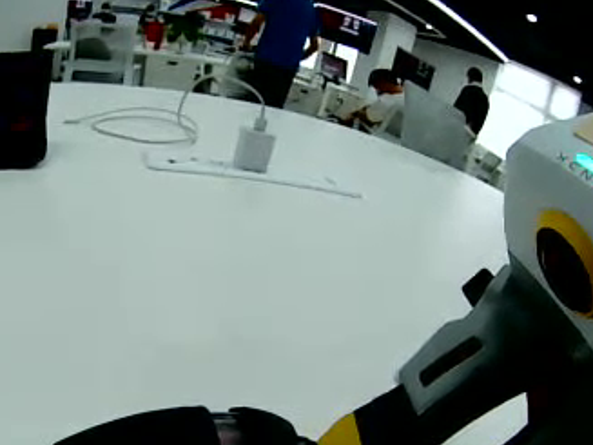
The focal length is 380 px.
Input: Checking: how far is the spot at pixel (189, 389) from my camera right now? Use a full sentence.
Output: The estimated depth of the spot at pixel (189, 389) from the camera is 6.7 inches.
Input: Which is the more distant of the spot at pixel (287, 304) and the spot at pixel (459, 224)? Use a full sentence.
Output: Seen from the camera, of the spot at pixel (287, 304) and the spot at pixel (459, 224) the further one is the spot at pixel (459, 224).
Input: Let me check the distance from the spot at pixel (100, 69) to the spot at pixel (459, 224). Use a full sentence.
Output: Measured point to point, the spot at pixel (100, 69) and the spot at pixel (459, 224) are 107.3 inches apart.
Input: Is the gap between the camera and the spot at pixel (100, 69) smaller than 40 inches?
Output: Nope.
